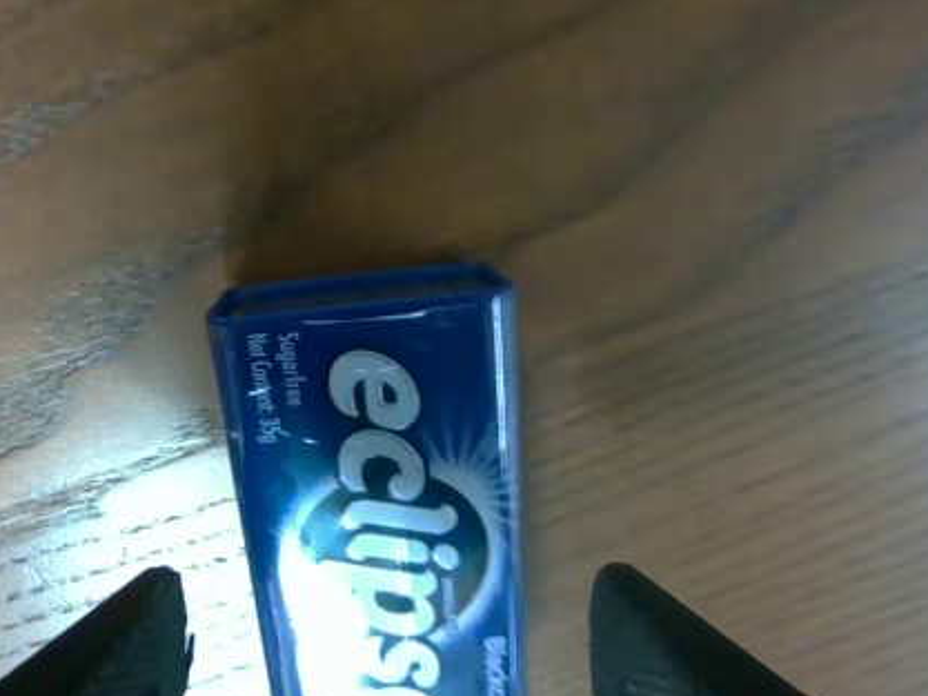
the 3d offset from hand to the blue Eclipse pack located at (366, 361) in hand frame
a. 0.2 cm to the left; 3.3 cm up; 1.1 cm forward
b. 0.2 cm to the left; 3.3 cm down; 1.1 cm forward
a
